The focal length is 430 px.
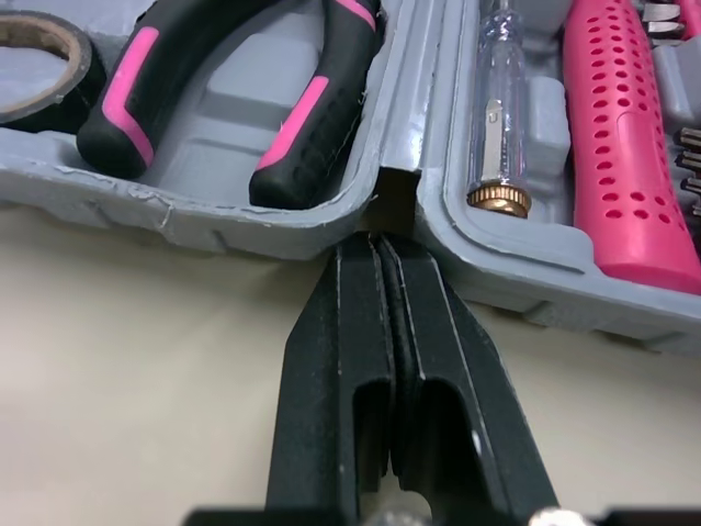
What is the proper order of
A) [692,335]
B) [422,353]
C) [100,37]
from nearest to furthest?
[422,353] → [692,335] → [100,37]

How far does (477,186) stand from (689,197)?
5.5 cm

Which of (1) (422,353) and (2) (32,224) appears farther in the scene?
(2) (32,224)

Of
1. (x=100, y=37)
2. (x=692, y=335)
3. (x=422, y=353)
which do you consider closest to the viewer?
(x=422, y=353)

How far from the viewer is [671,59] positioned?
4.59 inches

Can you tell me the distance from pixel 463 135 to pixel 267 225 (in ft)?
0.148

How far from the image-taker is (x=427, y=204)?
80mm

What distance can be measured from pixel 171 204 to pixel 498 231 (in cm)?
5.8

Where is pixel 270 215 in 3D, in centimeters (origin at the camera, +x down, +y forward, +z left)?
(-0.8, 7.5, 1.4)

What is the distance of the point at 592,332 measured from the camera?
0.328ft

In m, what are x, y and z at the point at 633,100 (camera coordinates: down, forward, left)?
(-0.039, 0.102, -0.068)

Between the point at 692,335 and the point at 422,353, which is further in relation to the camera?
the point at 692,335

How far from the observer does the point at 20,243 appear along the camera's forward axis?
0.100 m

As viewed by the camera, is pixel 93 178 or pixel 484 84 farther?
pixel 484 84

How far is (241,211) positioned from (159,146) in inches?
1.58

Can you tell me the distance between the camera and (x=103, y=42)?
10.9 centimetres

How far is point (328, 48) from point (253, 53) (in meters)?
0.023

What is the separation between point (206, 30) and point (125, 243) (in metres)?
0.057

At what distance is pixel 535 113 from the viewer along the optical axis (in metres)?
0.107

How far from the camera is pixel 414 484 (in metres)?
0.063

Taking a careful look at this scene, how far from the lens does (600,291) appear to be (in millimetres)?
75

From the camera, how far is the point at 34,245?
0.100 m

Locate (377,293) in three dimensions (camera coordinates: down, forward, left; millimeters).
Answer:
(5, 66, -4)
